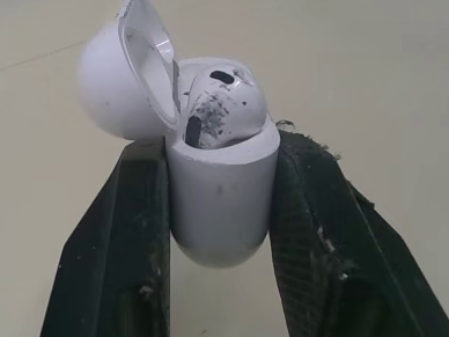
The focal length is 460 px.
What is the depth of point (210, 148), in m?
0.075
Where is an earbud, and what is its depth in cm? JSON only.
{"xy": [227, 105], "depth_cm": 7.5}
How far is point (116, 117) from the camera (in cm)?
7.6
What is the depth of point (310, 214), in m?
0.065
